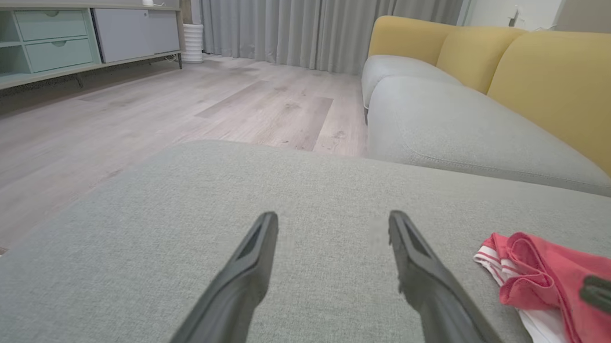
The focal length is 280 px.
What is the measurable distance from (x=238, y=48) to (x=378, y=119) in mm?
3207

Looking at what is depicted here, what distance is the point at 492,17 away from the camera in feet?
7.369

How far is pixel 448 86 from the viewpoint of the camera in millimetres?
1317

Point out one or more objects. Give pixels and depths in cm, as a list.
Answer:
- garment [546, 272]: 19.9 cm

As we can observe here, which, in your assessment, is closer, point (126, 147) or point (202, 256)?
point (202, 256)

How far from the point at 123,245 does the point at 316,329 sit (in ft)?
0.637

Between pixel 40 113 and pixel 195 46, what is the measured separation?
6.068ft

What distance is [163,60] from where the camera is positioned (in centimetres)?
305.4

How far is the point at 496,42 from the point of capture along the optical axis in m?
1.476

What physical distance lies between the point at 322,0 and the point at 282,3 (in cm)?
46.7

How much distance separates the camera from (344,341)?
0.190 m

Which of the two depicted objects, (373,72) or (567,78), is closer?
(567,78)

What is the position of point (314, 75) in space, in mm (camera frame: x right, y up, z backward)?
(104, 1063, -3251)

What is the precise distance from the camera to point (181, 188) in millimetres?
358

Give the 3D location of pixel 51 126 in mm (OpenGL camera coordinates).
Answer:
(-1204, 215, -1427)

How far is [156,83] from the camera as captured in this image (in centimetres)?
229.0

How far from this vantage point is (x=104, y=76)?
7.741 ft

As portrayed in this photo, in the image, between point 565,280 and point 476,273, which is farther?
point 476,273
